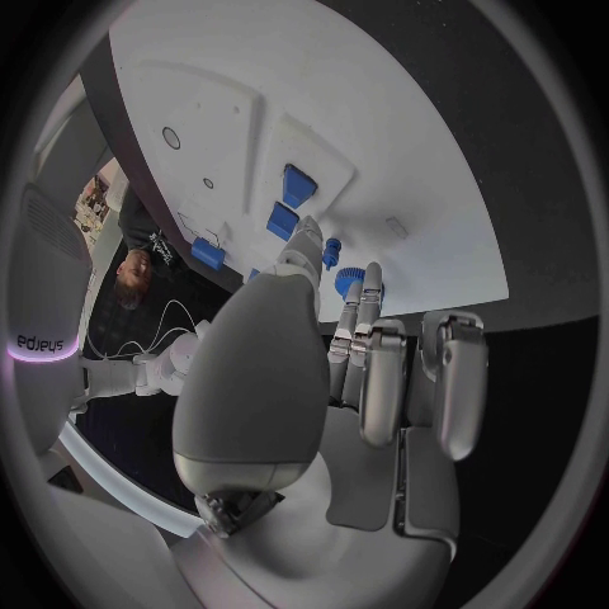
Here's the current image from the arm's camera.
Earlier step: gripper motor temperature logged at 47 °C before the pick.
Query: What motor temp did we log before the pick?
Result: The gripper motor was logged at 47 °C before the pick.
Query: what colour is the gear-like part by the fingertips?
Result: Blue
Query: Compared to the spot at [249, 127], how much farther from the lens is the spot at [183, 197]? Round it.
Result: 10 cm
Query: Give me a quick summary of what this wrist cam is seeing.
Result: A grey robot hand reaches over a white table with several blue parts on it, while a person is visible off to the side.
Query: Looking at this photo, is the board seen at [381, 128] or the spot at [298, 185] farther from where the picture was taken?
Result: The spot at [298, 185]
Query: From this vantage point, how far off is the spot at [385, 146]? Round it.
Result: 7 cm
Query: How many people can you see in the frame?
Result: One
